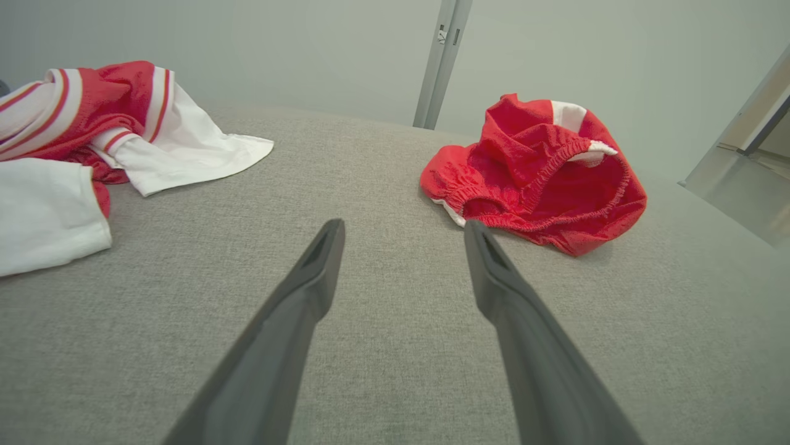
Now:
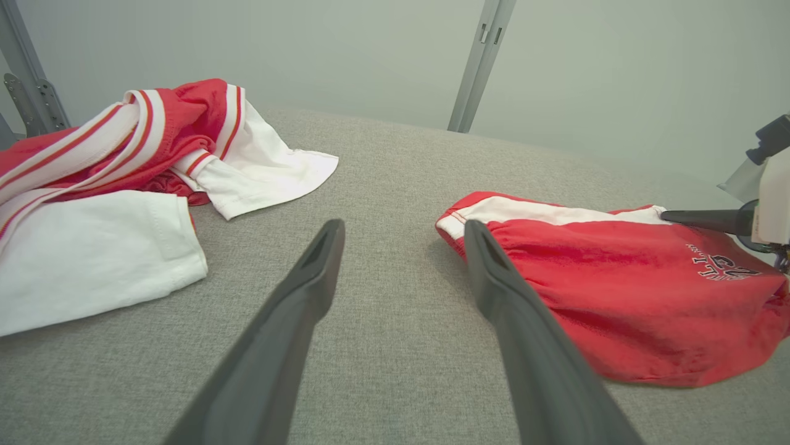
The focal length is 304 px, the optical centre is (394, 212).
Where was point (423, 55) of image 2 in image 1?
[384, 55]
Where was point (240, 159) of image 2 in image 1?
[170, 142]
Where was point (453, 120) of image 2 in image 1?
[418, 117]
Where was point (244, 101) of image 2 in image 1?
[173, 84]
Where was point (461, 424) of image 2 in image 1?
[357, 387]
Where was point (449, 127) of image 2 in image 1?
[414, 123]
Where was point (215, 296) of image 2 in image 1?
[116, 265]
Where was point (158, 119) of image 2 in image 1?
[74, 95]
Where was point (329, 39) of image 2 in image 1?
[290, 38]
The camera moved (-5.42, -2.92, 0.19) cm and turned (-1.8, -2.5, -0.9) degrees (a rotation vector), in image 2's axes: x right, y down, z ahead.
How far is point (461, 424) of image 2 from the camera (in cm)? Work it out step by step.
In image 1: (357, 387)
Lens distortion: small
Without the rotation = (357, 387) rotated by (1.8, 2.5, 0.9) degrees = (368, 373)
Shift in x = 368 - 461 = -93 px
Pixels from centre = 368 - 394 = -26 px
Depth = (focal length * move right - pixels from centre * move ahead) / shift = (304 * (-5.42) - (-26) * 0.19) / (-93) = (-1647.68 - (-4.94)) / (-93) = -1642.74 / (-93) = 17.7 cm
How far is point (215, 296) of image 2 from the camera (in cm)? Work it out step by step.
In image 1: (116, 265)
Lens distortion: too large to triangulate
Depth ~ 19.6 cm
